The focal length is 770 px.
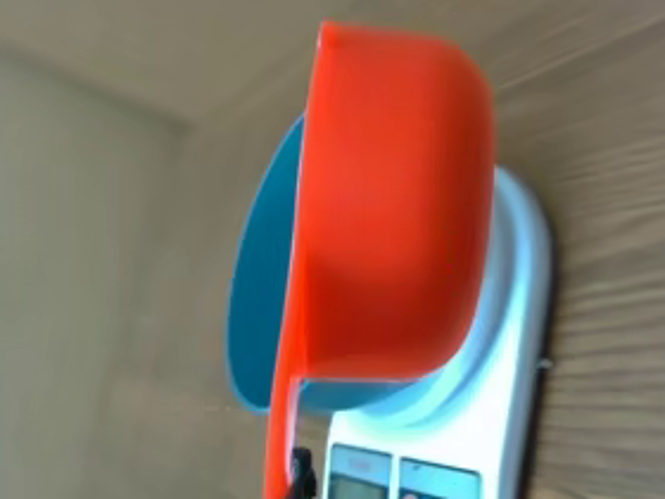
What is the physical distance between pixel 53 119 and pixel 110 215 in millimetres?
154

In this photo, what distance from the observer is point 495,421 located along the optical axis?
1.127 feet

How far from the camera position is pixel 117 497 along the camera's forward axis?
0.901 meters

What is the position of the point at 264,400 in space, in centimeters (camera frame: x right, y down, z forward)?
(-3.4, 7.6, 38.4)

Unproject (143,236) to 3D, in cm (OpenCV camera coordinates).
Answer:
(-28.2, -1.9, 114.4)

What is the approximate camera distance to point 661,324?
0.311m

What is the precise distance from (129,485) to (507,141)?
0.633 metres

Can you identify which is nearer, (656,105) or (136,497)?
(656,105)

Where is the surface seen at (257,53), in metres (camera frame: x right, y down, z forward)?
(-0.085, -0.219, 0.874)

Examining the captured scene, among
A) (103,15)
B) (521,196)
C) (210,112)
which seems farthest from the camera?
(210,112)

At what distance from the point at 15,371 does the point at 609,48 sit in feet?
3.016

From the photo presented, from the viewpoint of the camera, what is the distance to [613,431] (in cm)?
31.3

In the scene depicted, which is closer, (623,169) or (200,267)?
(623,169)

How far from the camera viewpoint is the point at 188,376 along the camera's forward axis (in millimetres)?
803

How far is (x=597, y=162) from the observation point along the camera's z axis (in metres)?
0.371

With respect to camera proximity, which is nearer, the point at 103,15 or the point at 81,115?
the point at 103,15

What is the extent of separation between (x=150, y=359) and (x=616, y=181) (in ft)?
2.305

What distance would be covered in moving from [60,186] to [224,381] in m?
0.514

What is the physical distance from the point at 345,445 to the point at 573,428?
153 millimetres

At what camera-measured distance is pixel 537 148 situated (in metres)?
0.415

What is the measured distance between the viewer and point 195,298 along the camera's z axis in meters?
0.861

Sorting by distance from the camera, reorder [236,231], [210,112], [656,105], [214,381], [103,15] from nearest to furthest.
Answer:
[656,105] → [214,381] → [236,231] → [103,15] → [210,112]

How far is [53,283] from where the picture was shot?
108.0 centimetres
